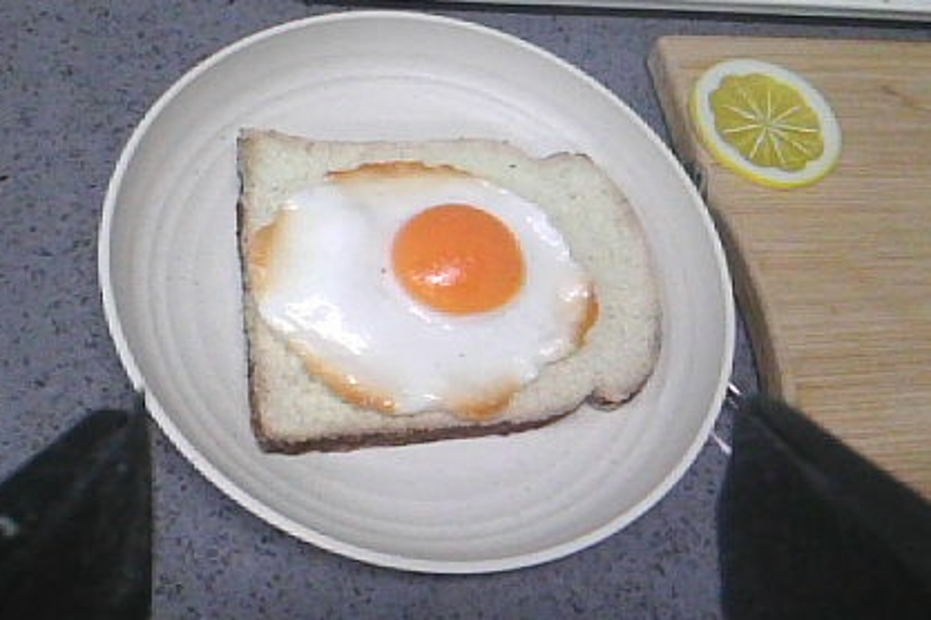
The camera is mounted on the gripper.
the sandwich width - 13 cm
the plate at x=188, y=177 → the sandwich at x=434, y=291 length - 9 cm
